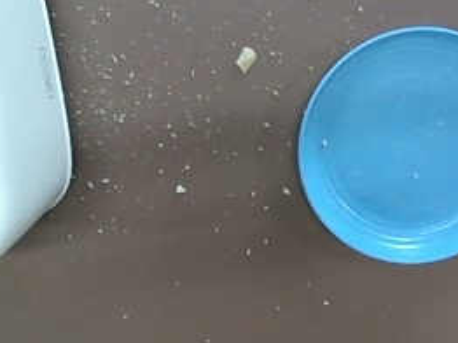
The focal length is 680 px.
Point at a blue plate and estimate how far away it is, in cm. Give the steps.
Pixel: (420, 132)
Endpoints: (417, 27), (417, 263)
Apparent size = 263 - 27 = 236 px
True size ~ 19.8 cm
Depth = focal length * true size / apparent size = 680 * 19.8 / 236 = 57.1 cm
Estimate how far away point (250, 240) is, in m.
0.582
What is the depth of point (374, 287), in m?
0.600
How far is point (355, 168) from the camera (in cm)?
57.0
